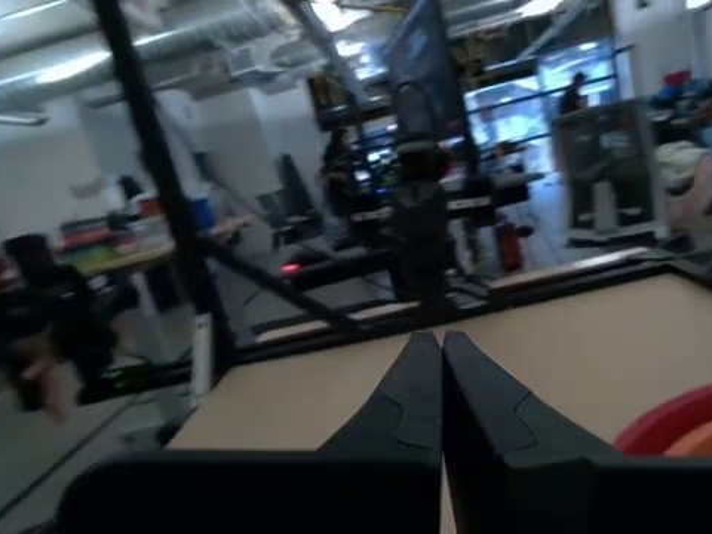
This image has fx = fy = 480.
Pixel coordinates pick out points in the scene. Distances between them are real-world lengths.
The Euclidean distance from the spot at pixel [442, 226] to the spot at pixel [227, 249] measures 36 centimeters.
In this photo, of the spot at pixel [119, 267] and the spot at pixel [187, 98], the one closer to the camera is the spot at pixel [119, 267].
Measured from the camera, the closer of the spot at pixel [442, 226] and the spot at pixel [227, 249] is the spot at pixel [442, 226].
